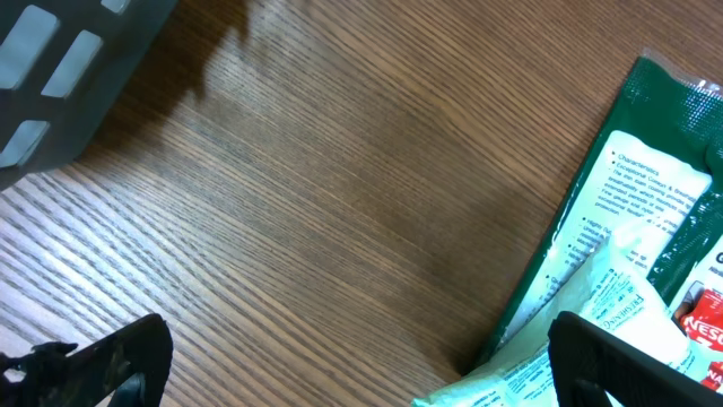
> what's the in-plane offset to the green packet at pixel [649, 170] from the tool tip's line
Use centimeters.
right 13.9, up 1.0
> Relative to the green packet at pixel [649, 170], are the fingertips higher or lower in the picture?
lower
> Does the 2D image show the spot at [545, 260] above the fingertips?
yes
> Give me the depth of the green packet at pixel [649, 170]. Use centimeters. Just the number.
17.6
